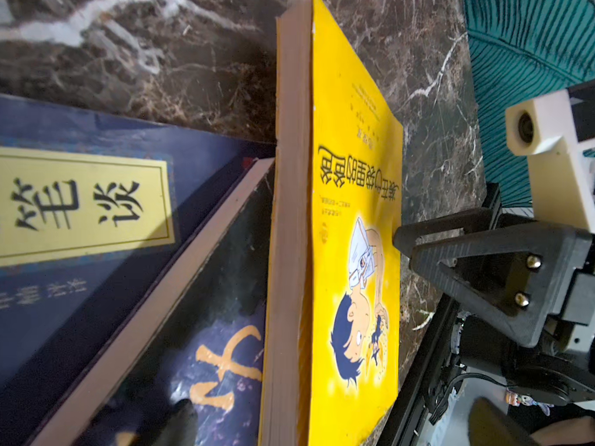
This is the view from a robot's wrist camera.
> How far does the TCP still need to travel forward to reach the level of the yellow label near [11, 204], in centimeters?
1.7 centimeters.
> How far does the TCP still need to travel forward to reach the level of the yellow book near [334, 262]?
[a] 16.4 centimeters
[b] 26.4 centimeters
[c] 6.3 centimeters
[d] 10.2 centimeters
c
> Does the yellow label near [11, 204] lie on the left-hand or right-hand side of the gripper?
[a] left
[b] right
a
